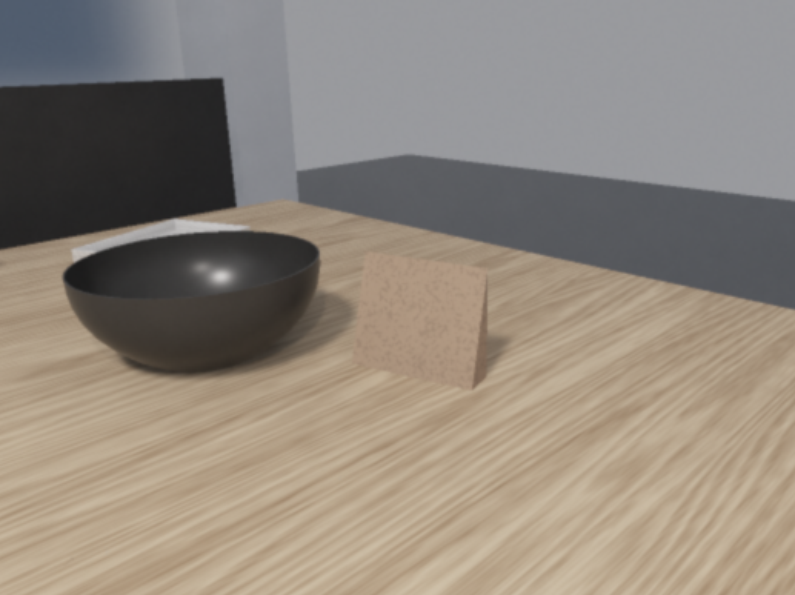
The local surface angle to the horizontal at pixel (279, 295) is 83 deg.
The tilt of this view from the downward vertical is 71 deg.
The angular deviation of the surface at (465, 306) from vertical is 17 deg.
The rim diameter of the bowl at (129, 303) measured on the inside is 14.4cm.
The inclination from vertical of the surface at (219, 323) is 15 deg.
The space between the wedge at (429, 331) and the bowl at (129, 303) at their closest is 2.7cm.
